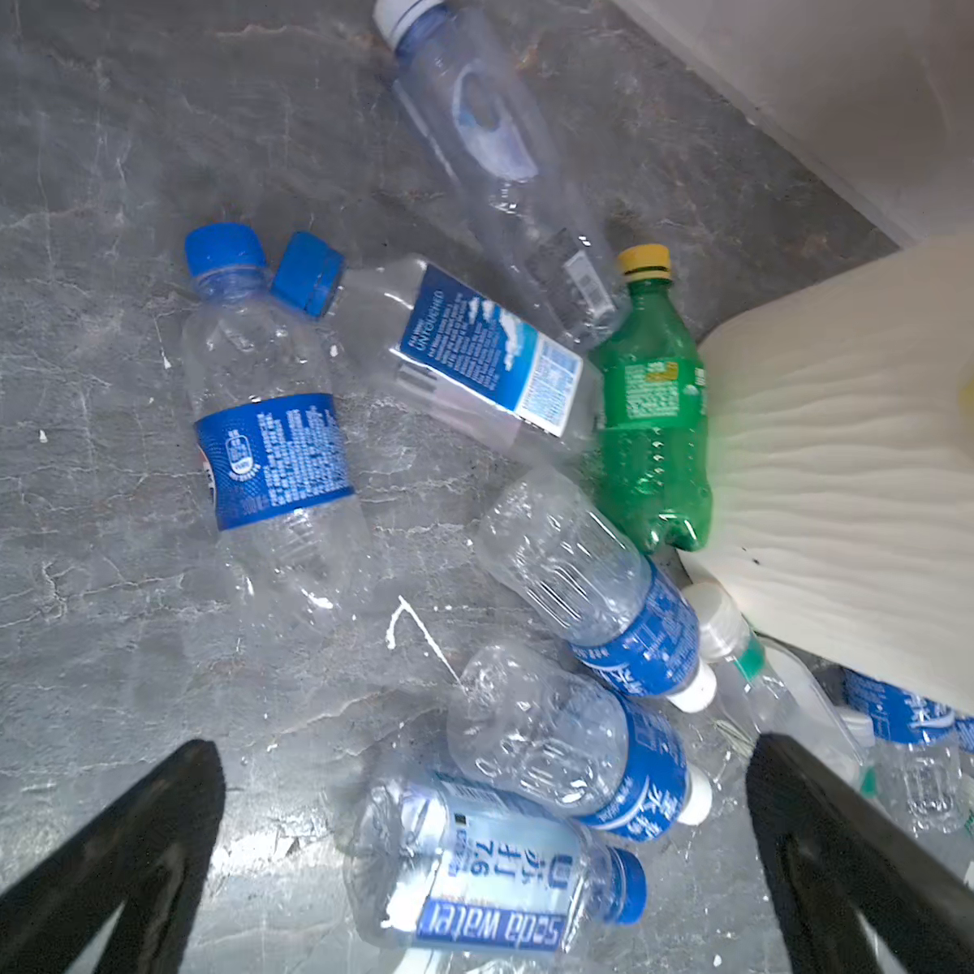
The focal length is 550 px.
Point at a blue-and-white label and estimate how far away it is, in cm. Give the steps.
Pixel: (269, 444)
Edges: (260, 403), (288, 512)
Apparent size = sqrt((288 - 260)**2 + (512 - 403)**2) = 113 px
Real size ~ 4.0 cm
Distance = focal length * real size / apparent size = 550 * 4.0 / 113 = 19.5 cm
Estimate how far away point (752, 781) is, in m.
0.095
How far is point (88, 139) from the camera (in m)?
0.229
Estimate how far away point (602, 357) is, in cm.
30.7
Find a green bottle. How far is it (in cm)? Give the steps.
Pixel: (653, 489)
Edges: (641, 246), (656, 547)
Apparent size = sqrt((656 - 641)**2 + (547 - 246)**2) = 301 px
Real size ~ 15.6 cm
Distance = focal length * real size / apparent size = 550 * 15.6 / 301 = 28.5 cm
